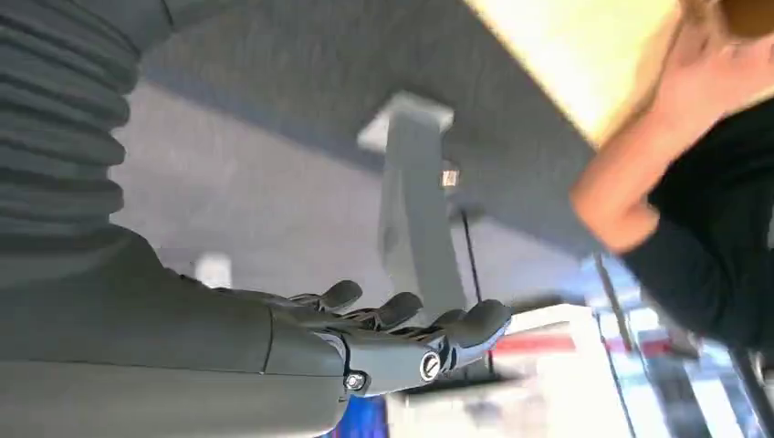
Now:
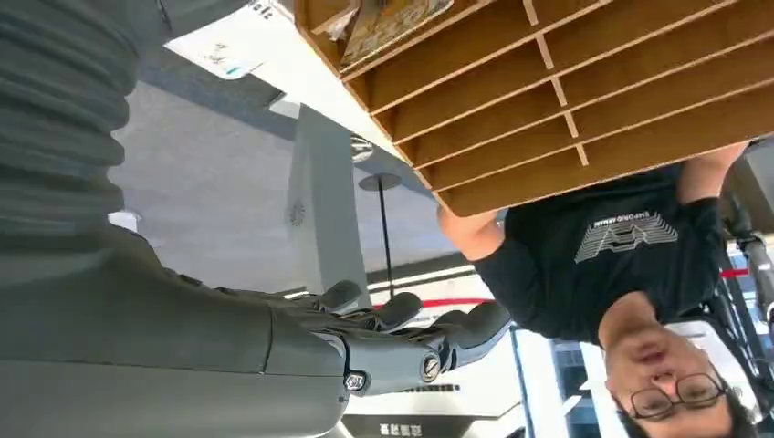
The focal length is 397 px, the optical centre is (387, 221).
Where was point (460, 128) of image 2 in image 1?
out of view
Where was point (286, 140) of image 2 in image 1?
[374, 173]
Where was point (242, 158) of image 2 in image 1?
[329, 195]
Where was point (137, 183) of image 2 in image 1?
[233, 228]
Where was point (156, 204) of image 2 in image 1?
[249, 249]
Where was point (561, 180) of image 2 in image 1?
out of view
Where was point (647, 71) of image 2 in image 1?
out of view
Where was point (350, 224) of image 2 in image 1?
[446, 244]
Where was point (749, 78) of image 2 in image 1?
out of view
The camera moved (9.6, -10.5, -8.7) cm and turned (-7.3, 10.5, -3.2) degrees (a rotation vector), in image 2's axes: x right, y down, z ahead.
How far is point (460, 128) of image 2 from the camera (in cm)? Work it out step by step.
Same point in image 1: out of view, so can't triangulate
Depth ≈ 25.3 cm
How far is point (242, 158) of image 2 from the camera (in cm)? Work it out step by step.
Same point in image 1: (329, 195)
Lens distortion: small
Corrected for the turn = (329, 195) rotated by (7.3, -10.5, 3.2) degrees = (253, 135)
Shift in y = 135 − 158 = -23 px
Pixels from centre = 135 − 221 = -86 px
Depth = (focal length × move down − pixels from centre × move ahead) / shift = (397 × (-10.5) − (-86) × (-8.7)) / (-23) = (-4168.5 − 748.2) / (-23) = -4916.7 / (-23) = 213.8 cm
